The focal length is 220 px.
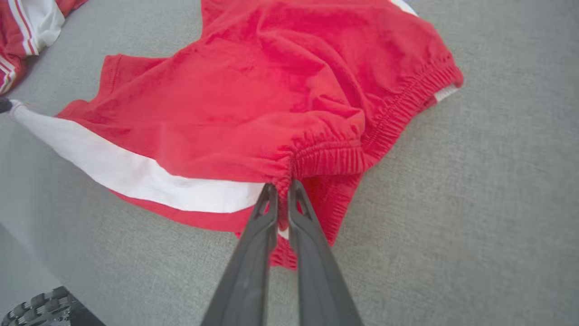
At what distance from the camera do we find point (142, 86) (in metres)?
0.215

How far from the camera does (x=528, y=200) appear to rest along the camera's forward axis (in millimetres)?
129

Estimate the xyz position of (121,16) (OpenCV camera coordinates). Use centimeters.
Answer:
(-23.2, -20.4, 29.6)

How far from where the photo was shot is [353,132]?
14.1 cm

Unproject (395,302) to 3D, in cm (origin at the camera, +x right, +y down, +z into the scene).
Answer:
(6.4, 8.3, 12.9)

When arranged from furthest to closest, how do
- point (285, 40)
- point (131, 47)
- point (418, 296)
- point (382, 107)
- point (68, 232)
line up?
1. point (131, 47)
2. point (68, 232)
3. point (285, 40)
4. point (382, 107)
5. point (418, 296)

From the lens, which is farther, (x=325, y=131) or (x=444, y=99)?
(x=444, y=99)

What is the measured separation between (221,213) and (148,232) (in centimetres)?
7.4

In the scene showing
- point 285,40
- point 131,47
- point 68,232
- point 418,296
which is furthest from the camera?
point 131,47

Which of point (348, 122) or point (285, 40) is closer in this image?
point (348, 122)

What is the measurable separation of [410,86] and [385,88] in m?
0.016

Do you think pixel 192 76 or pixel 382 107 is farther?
pixel 192 76

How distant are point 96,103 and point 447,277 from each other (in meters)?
0.331

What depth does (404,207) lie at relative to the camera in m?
0.142

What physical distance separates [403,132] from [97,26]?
41.9 centimetres

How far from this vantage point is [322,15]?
180mm

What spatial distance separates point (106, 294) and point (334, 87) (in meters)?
0.252

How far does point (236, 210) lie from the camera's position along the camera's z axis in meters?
0.152

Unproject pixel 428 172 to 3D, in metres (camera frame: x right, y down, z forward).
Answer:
(0.093, 0.007, 0.145)

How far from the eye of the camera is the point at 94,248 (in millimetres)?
191

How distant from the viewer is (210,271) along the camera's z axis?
158 mm

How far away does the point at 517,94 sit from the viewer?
0.154 meters

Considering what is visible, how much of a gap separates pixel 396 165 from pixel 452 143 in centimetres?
4.1
